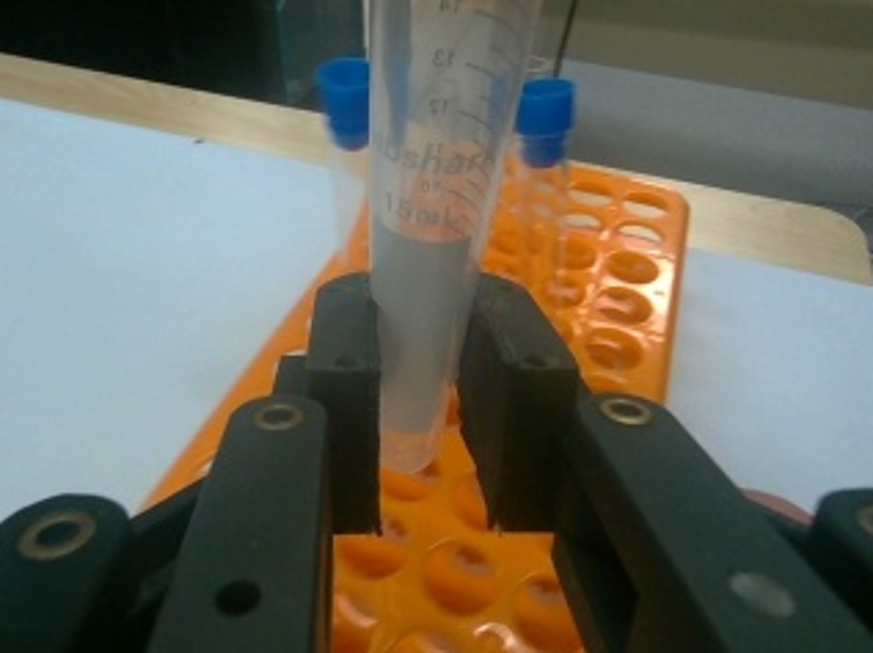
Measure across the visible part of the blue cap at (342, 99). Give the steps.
Real span ≈ 2.3 cm
Endpoints: (342, 59), (342, 147)
Span in pixels = 147 - 59 = 88 px
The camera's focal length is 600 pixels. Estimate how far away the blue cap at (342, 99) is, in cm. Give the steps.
Distance from the camera = focal length * real span / span in pixels = 600 * 2.3 / 88 = 15.7 cm
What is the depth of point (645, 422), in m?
0.072
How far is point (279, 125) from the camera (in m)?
0.455
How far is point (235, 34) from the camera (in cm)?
141.8
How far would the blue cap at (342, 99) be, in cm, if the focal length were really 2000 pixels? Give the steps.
Distance from the camera = focal length * real span / span in pixels = 2000 * 2.3 / 88 = 52.3 cm
